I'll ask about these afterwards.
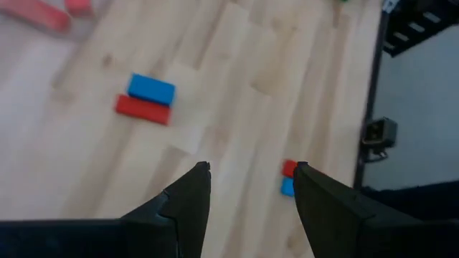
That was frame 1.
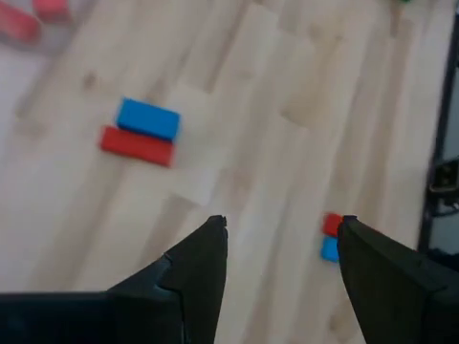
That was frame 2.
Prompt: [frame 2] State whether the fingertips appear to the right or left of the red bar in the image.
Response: Right

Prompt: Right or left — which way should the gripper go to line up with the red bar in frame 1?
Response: Left

